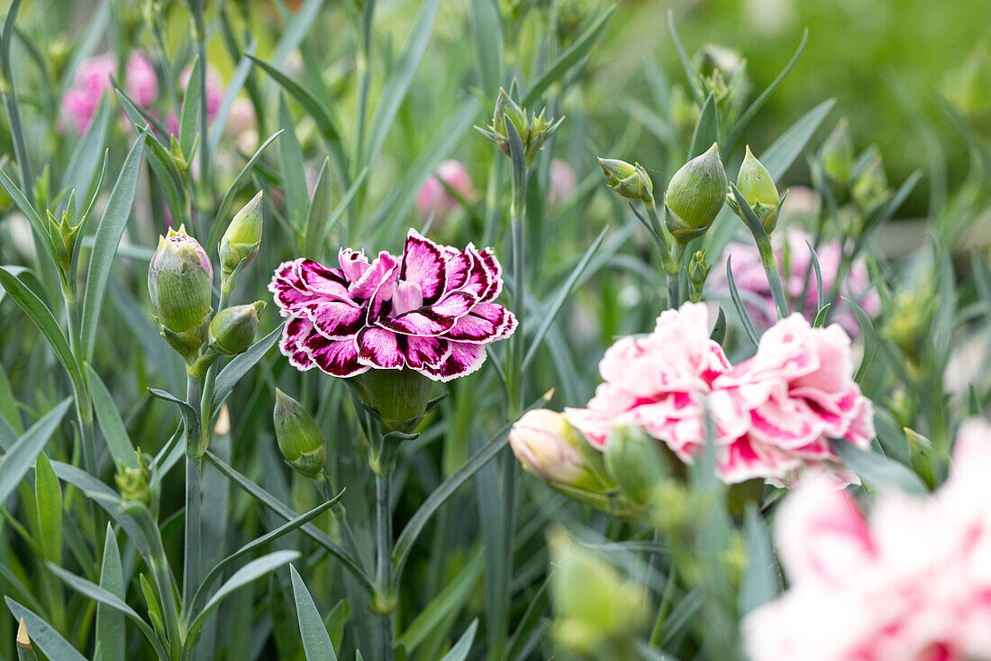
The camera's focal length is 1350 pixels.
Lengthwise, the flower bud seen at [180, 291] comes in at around 2.4 cm.
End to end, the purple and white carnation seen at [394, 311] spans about 4.4 cm.
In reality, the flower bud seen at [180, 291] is 1.1 cm wide.
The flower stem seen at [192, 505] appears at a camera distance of 26.0 cm.
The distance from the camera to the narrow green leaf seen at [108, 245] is 28.3 cm.
